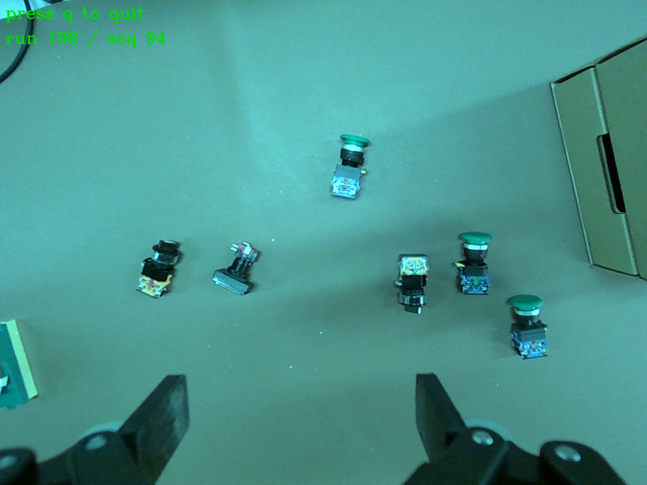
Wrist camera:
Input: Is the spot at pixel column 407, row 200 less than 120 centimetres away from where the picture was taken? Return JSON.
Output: {"value": true}
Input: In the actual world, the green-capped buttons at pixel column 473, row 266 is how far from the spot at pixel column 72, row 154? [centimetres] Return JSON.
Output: {"value_cm": 56.1}
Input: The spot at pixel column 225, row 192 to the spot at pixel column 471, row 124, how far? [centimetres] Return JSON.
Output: {"value_cm": 33.4}
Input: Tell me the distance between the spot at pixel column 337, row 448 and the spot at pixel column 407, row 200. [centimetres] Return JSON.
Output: {"value_cm": 37.1}
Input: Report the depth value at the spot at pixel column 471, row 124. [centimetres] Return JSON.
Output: {"value_cm": 49.9}
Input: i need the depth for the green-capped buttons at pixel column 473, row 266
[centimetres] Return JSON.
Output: {"value_cm": 49.5}
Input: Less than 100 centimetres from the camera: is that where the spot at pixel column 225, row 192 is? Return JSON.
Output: {"value": true}
